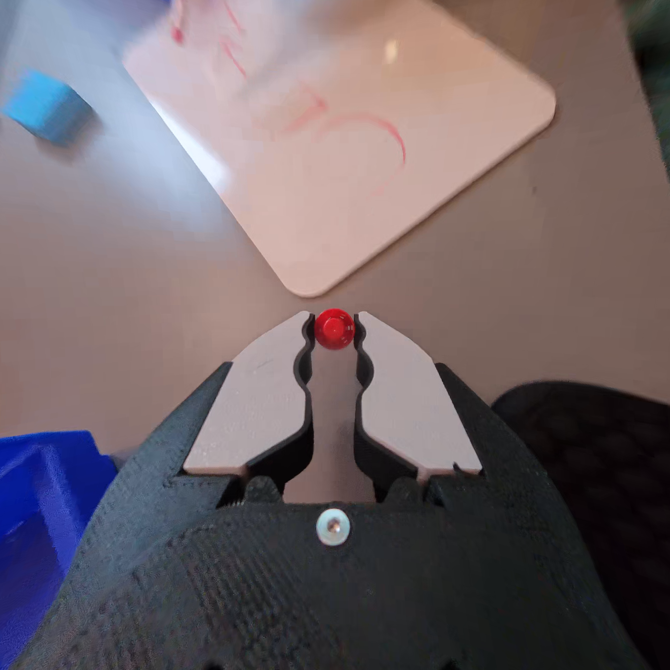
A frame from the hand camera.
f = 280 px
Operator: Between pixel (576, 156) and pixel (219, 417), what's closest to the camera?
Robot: Pixel (219, 417).
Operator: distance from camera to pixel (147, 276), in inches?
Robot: Around 8.5 inches.
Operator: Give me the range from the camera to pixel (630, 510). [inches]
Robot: Around 5.0 inches.
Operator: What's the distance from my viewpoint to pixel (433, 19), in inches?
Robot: Around 8.9 inches.
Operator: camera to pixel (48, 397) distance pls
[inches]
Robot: Around 8.1 inches.
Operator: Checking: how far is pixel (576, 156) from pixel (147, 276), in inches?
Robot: Around 12.4 inches.
